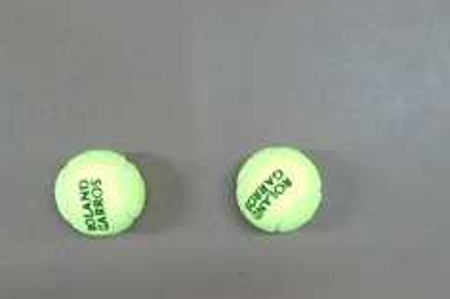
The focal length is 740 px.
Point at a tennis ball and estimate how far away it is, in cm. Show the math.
Position in the image: (277, 179)
Edge pixels: (237, 189), (321, 189)
Size in pixels = 321 - 237 = 84 px
Actual size ≈ 6.5 cm
Distance = focal length × actual size / size in pixels = 740 × 6.5 / 84 = 57.3 cm
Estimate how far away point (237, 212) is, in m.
0.630
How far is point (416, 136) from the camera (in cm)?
62.3
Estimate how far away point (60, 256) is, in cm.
63.3
